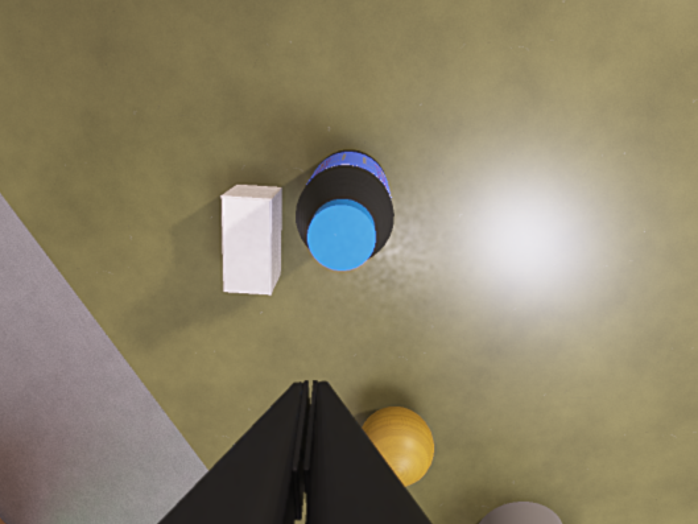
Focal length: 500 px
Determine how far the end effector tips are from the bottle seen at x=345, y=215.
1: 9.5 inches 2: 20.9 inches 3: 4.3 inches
3
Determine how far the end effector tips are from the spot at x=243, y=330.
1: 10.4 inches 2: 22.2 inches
1
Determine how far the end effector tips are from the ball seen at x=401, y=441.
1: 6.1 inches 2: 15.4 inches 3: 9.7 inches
3
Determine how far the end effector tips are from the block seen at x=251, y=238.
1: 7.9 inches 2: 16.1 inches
1
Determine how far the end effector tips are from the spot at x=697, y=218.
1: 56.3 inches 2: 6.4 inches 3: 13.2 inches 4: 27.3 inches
3
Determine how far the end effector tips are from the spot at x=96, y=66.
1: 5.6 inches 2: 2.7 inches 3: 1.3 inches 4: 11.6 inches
4
